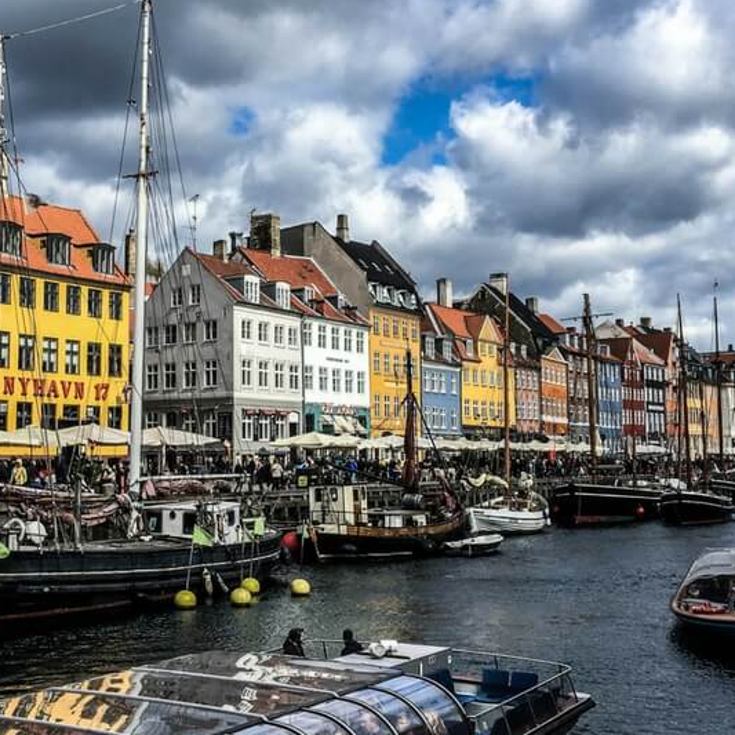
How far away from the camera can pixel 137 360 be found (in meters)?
40.1

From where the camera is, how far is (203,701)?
13301mm

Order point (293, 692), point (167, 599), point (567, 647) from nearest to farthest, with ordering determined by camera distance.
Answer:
1. point (293, 692)
2. point (567, 647)
3. point (167, 599)

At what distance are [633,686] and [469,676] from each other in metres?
6.42

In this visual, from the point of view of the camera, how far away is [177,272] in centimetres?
7554

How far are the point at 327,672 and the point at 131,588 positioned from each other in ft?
66.0

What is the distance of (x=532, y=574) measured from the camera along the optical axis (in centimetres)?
4373

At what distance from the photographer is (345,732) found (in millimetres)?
13008

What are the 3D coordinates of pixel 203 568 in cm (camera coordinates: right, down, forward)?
(-517, 634, 3663)

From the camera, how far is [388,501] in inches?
2245

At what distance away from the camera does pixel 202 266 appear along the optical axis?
73580 millimetres

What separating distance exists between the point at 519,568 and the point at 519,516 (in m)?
16.2

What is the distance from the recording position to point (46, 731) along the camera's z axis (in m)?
11.8

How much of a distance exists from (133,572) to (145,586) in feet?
2.28

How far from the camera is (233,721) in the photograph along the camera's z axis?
12.3 meters

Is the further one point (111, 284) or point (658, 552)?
point (111, 284)

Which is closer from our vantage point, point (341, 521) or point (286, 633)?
point (286, 633)

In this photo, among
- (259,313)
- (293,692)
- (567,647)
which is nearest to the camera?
(293,692)

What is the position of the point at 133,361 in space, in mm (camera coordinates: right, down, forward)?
(-8126, -192, 40212)

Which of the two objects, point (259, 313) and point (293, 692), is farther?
point (259, 313)

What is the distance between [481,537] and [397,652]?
3602 cm

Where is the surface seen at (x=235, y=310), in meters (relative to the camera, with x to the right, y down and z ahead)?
(-8.22, -3.51, 71.91)

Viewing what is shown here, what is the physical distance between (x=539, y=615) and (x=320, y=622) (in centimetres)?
625
